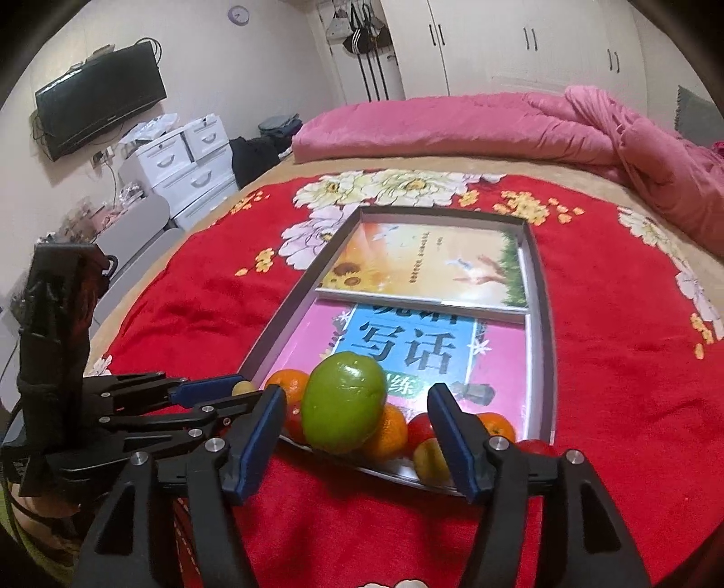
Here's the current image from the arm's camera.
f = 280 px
the surface at (256, 216) vs the large green mango @ (343, 402) farther: the surface at (256, 216)
greater camera distance (the surface at (189, 132), the surface at (205, 253)): the surface at (189, 132)
distance the surface at (579, 342) to the large green mango @ (343, 402): 20.3 centimetres
